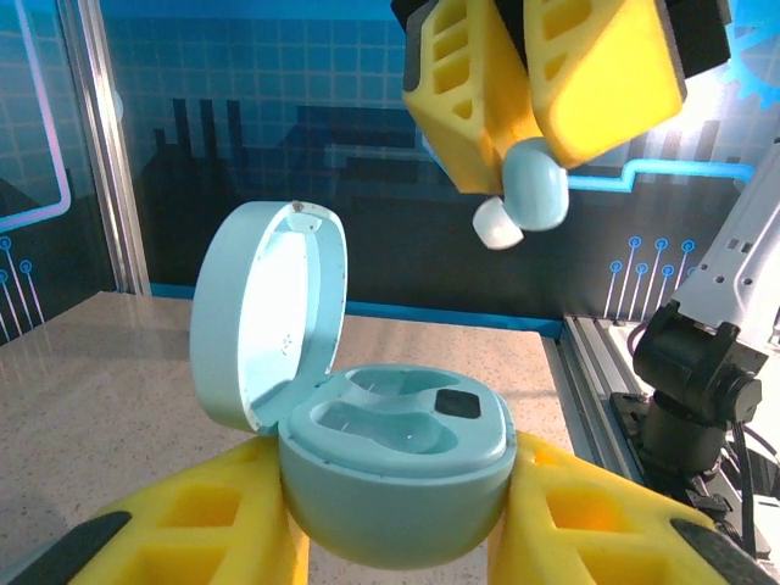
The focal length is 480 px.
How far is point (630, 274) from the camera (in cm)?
70.7
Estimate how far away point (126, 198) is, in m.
0.759
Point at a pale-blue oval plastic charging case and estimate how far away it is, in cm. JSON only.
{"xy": [396, 453], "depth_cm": 6.5}
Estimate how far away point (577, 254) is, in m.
0.707
